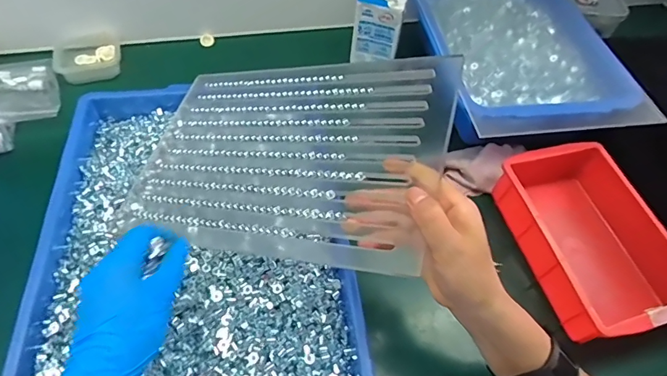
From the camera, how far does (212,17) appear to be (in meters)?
0.936

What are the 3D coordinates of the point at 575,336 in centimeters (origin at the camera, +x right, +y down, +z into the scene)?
(23.8, 14.5, 43.1)

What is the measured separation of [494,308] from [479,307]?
1.1cm

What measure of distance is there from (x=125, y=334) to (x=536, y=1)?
0.675 m

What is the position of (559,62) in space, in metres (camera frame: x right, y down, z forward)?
(0.305, -0.169, 0.572)

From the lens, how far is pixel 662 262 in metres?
0.452

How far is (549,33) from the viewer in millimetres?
598

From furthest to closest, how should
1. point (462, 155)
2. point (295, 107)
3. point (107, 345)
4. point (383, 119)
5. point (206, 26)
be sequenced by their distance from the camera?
point (206, 26) → point (462, 155) → point (295, 107) → point (383, 119) → point (107, 345)

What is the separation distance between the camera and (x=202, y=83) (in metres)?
0.526

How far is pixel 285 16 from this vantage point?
940 millimetres

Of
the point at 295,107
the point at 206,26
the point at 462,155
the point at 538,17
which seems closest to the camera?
the point at 295,107

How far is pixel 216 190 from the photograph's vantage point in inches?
16.46

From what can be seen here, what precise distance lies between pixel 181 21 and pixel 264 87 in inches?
22.70

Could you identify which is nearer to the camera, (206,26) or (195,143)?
(195,143)

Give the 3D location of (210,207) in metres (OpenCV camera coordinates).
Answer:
(-0.115, 0.018, 0.411)

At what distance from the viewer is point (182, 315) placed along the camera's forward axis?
1.333 ft

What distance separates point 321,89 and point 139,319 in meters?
0.259

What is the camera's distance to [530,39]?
0.592 meters

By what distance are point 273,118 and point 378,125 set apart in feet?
0.381

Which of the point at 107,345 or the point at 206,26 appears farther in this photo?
the point at 206,26

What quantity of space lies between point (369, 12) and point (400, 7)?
0.144ft

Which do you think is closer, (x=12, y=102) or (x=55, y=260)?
(x=55, y=260)

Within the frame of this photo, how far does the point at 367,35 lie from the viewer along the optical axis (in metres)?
0.608
